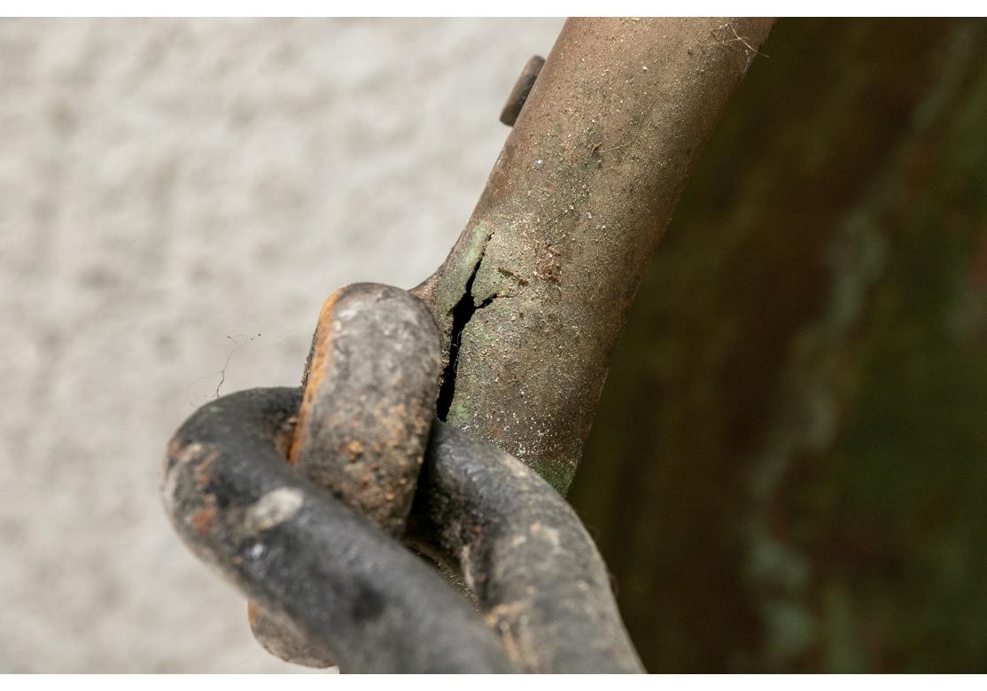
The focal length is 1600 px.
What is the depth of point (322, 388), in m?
0.176
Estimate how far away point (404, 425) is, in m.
0.176
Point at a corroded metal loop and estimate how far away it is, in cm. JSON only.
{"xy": [384, 575], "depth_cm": 15.9}
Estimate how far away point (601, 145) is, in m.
0.215
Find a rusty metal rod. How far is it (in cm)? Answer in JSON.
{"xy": [577, 227], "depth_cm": 21.6}
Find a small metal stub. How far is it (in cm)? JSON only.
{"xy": [521, 91], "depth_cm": 23.8}
